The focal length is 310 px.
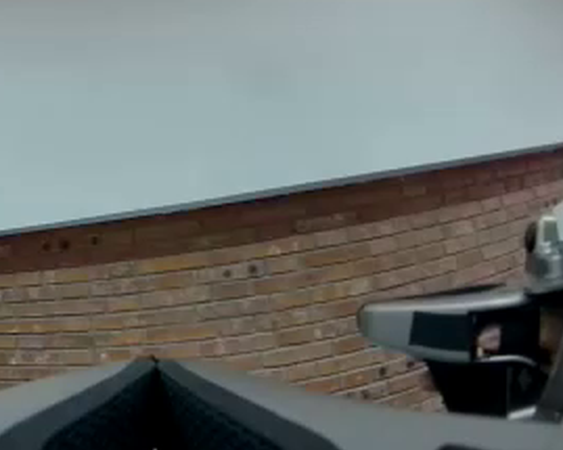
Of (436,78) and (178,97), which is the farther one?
(436,78)

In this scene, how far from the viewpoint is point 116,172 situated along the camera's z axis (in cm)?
89.4

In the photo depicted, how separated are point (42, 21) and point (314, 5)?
3.863 ft

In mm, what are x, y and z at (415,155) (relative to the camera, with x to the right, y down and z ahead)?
(463, -225, 1118)

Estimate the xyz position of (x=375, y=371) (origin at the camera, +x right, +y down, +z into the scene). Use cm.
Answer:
(34.2, 49.2, 110.4)

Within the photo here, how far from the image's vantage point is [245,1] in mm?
1133

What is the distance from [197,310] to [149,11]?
46.44 inches

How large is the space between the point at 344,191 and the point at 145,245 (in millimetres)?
731

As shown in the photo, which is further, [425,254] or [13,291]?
[425,254]

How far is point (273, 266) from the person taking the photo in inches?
42.94

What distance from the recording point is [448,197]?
4.224 ft

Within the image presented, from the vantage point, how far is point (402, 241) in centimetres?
121.0

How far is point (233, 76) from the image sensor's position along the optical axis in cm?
104.3

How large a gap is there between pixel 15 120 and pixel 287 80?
1.024m

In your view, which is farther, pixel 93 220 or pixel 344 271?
pixel 344 271

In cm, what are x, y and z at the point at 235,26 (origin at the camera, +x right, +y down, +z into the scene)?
(-12.8, -75.9, 109.4)

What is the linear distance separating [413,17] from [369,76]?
45.2 cm

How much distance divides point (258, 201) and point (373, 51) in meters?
0.738

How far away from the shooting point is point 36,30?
0.924 meters

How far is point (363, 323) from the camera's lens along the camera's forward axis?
204 mm

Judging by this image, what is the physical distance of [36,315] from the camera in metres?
0.874
